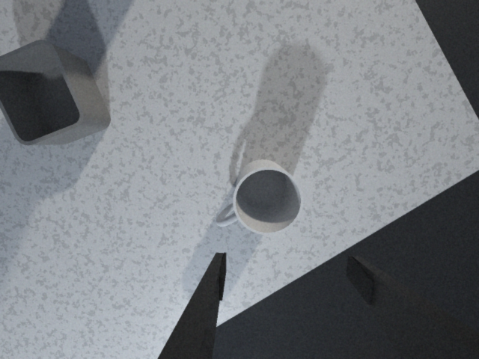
Compute the left/right, up/down and forward/back components of the move to pixel (254, 3), in the hand frame.
(A) left by 0.3 inches, then up by 10.0 inches, then forward by 9.8 inches
(B) left by 0.3 inches, then down by 10.0 inches, then forward by 9.8 inches
Answer: A
Tell me whether the bin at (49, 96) is left or right of the end effector.
(A) left
(B) right
Answer: A
left or right to line up w/ pixel (337, 84)?
(A) left
(B) right
Answer: B
